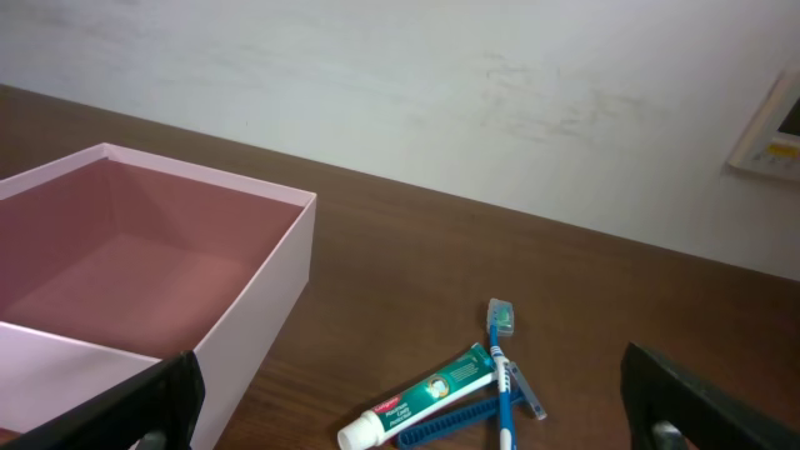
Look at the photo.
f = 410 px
1. sideways + vertical offset from gripper axis to the toothpaste tube
Needs 0.051 meters to the right and 0.160 meters down to point at the toothpaste tube.
2. How far must the end effector move forward until its tips are level with the toothpaste tube?
0.159 meters forward.
3. Measure the sideways offset of the blue toothbrush at pixel (x=501, y=310) from the jaws.
0.097 meters to the right, roughly.
